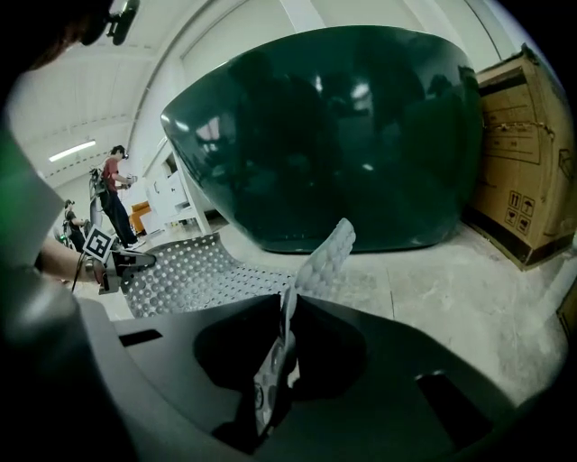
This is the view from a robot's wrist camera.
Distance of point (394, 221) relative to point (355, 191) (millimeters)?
about 123 millimeters
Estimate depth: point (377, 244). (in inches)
about 12.7 inches
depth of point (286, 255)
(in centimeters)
about 44.5 centimeters
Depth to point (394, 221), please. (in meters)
about 0.271 meters
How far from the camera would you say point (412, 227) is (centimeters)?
about 26.2 centimeters
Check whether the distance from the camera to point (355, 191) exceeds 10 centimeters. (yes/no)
yes
